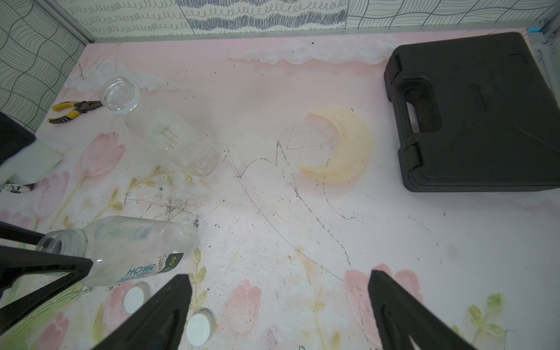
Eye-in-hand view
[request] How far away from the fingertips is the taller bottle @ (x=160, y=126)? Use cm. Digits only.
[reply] 25.0
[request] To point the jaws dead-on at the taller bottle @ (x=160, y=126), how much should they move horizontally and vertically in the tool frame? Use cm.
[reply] left 15.7, then up 2.1
